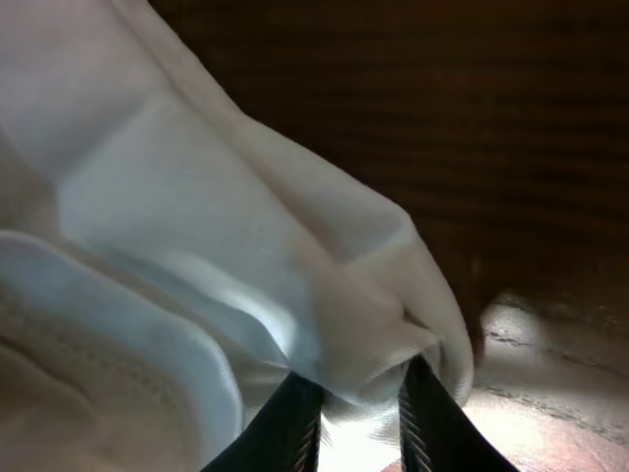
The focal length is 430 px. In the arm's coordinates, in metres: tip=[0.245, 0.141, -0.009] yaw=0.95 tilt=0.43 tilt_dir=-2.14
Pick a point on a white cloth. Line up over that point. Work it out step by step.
White cloth: pixel (178, 264)
Where the gripper would land: (359, 390)
Error right in the image ≈ -0.044 m
Error up in the image ≈ 0.024 m
Image right, in the arm's axes = (cos(yaw), sin(yaw)) = (cos(0.95), sin(0.95)) = (0.582, 0.813)
Image up, in the arm's axes = (-sin(yaw), cos(yaw)) = (-0.813, 0.582)
Move = error right × image right + error up × image up = -0.044 × (0.582, 0.813) + 0.024 × (-0.813, 0.582) = (-0.045, -0.022) m
New position = tip + move = (0.245, 0.141) + (-0.045, -0.022) = (0.200, 0.119) m
Distance to move = √((-0.045)² + (-0.022)²) = 0.050 m
Lined up to begin with (within 0.02 m)? 0.050 ≥ 0.02, so no
